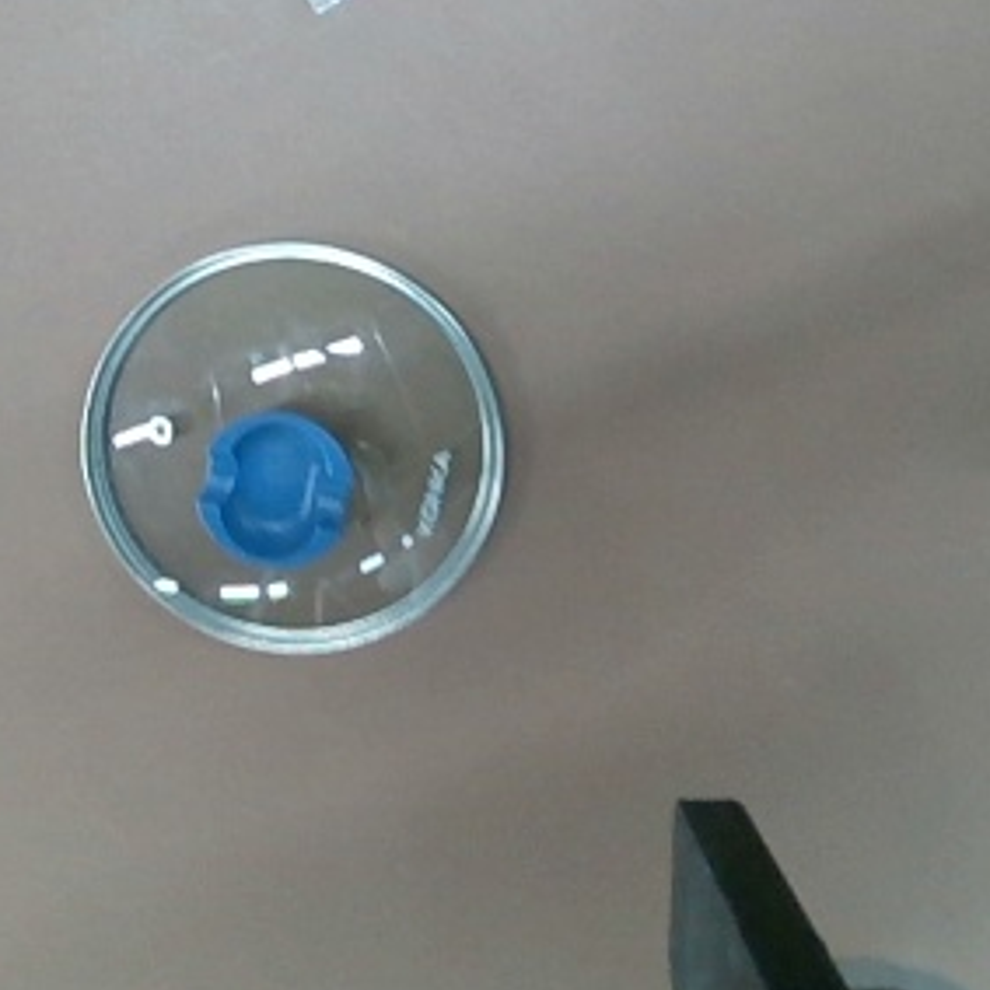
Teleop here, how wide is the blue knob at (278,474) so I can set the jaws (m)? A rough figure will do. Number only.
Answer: 0.05
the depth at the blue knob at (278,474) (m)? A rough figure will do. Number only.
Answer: 0.51
